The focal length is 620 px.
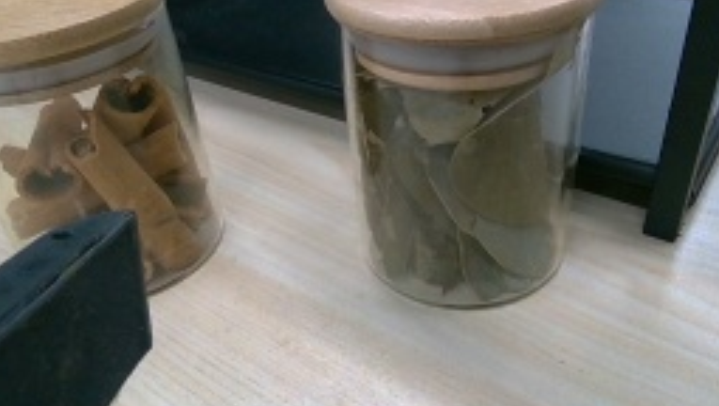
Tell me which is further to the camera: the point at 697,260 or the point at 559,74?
the point at 697,260

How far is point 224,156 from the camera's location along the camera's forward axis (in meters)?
0.242

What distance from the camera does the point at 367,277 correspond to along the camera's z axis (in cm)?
18.0

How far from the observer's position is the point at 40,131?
0.139 metres

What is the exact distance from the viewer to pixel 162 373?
15.7cm

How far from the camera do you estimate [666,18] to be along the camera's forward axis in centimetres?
30.0

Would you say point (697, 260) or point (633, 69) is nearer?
point (697, 260)

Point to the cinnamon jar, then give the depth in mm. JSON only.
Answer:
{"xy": [57, 119], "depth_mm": 139}

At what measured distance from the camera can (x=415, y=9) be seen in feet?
0.393

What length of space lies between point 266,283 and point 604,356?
0.308ft

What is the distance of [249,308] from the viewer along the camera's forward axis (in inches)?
6.80

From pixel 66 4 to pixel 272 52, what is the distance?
0.524 feet

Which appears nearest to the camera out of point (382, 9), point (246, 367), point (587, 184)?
point (382, 9)

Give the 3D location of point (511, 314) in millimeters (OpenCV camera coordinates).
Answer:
(41, 30, 163)

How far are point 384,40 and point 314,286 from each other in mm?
81

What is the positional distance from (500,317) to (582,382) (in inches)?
1.06

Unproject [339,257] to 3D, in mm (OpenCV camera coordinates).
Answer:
(-6, 17, 187)

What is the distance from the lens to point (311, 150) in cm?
24.1
